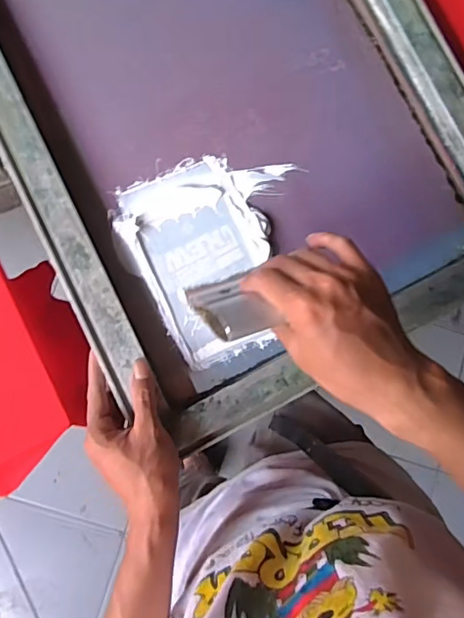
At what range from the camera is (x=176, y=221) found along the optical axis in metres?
0.51

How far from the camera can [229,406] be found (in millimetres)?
492

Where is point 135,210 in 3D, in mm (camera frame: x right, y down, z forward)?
(-100, -106, 504)

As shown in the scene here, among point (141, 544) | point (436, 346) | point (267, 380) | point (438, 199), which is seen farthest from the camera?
point (436, 346)

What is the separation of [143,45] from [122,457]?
1.391 feet

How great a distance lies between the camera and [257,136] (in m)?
0.52

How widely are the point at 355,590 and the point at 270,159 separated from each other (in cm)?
38.9

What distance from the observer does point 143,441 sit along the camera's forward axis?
0.45 m

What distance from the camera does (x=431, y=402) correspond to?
344 mm

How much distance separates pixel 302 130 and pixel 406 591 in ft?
1.38

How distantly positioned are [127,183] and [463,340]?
1.29 meters

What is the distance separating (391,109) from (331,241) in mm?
249

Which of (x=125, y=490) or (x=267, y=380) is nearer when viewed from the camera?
(x=125, y=490)

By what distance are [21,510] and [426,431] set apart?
4.237 feet

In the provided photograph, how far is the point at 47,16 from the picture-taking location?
499 mm

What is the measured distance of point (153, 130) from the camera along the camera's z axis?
0.52m

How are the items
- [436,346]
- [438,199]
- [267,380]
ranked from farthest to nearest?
[436,346] → [438,199] → [267,380]

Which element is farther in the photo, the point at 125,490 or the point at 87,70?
the point at 87,70

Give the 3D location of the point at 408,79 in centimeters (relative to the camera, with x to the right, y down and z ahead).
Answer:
(19.9, -26.3, 54.2)

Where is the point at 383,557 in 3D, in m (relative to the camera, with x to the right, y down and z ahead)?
(0.095, 0.152, 0.340)

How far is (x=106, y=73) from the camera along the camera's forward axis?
1.676 ft

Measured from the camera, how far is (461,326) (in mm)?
1510

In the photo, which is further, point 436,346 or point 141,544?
point 436,346
